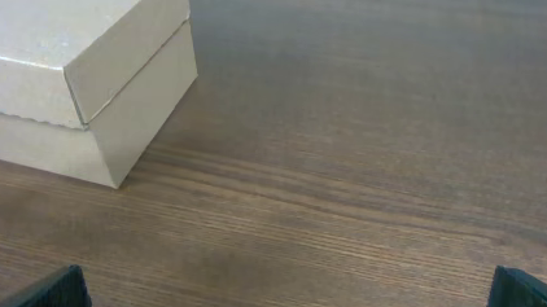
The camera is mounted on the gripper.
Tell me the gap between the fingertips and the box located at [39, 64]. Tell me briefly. The box located at [39, 64] lies roughly 19.2 centimeters from the fingertips.
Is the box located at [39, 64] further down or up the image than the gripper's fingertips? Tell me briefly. In the image, the box located at [39, 64] appears further up.
